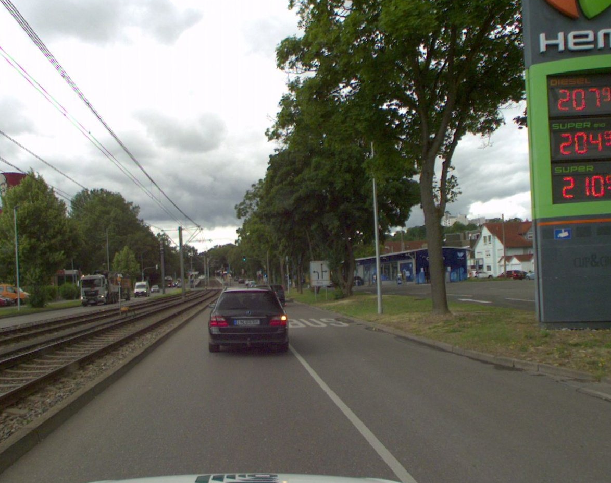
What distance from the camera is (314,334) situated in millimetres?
15072

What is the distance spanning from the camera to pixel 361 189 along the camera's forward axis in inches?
1205

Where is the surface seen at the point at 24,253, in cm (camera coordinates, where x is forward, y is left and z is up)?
(3862, 2321, -89)

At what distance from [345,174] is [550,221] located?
62.5 feet

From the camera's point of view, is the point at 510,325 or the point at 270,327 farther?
the point at 510,325

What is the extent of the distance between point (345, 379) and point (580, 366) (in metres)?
3.48

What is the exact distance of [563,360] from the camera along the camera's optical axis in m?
8.66

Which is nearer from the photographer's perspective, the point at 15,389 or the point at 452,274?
the point at 15,389

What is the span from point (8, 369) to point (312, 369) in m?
5.58

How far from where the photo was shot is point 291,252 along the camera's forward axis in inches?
1799

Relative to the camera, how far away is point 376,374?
8.43m

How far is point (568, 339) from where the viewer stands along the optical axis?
1003 centimetres

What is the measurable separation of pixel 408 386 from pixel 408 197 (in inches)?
961

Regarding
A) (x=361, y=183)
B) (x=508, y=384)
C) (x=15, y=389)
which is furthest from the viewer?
(x=361, y=183)

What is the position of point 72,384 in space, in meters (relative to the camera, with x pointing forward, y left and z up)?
(6.71, 3.36, -2.02)

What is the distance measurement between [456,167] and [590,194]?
767 centimetres

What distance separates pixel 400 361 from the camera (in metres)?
9.85

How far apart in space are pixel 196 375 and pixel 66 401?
111 inches

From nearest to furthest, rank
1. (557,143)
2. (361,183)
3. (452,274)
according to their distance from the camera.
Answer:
(557,143), (361,183), (452,274)

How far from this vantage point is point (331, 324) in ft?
60.6

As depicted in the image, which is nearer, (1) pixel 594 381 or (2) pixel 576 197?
(1) pixel 594 381

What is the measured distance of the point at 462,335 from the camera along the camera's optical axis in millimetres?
11871

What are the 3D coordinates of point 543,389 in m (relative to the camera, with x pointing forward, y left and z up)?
(7.24, -3.13, -2.00)
